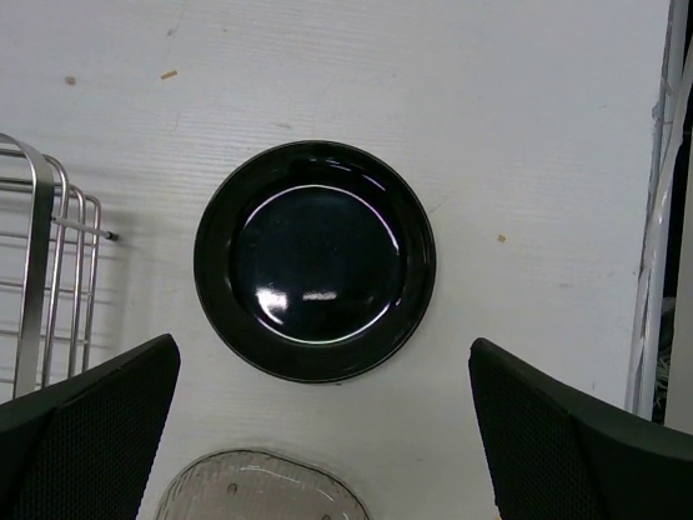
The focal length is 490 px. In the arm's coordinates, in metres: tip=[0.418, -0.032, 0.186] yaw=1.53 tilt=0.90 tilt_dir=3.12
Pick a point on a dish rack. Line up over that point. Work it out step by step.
Dish rack: pixel (11, 189)
Where the gripper would land: (337, 323)
Offset right in the image ≈ -0.220 m
Offset up in the image ≈ 0.085 m
Image right, in the arm's axes = (cos(yaw), sin(yaw)) = (cos(1.53), sin(1.53)) = (0.041, 0.999)
Image up, in the arm's axes = (-sin(yaw), cos(yaw)) = (-0.999, 0.041)
Move = offset right · image right + offset up · image up = -0.220 · (0.041, 0.999) + 0.085 · (-0.999, 0.041) = (-0.094, -0.216) m
New position = tip + move = (0.418, -0.032) + (-0.094, -0.216) = (0.324, -0.248) m
Length of the move = √((-0.094)² + (-0.216)²) = 0.236 m
Already lined up (within 0.02 m)? 0.236 ≥ 0.02, so no
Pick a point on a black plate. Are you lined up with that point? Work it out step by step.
Black plate: pixel (314, 254)
Where the gripper would land: (337, 323)
Offset right in the image ≈ -0.016 m
Offset up in the image ≈ 0.043 m
Image right, in the arm's axes = (cos(yaw), sin(yaw)) = (cos(1.53), sin(1.53)) = (0.041, 0.999)
Image up, in the arm's axes = (-sin(yaw), cos(yaw)) = (-0.999, 0.041)
Move = offset right · image right + offset up · image up = -0.016 · (0.041, 0.999) + 0.043 · (-0.999, 0.041) = (-0.044, -0.014) m
New position = tip + move = (0.418, -0.032) + (-0.044, -0.014) = (0.374, -0.046) m
Length of the move = √((-0.044)² + (-0.014)²) = 0.046 m
Lined up (within 0.02 m)? 0.046 ≥ 0.02, so no
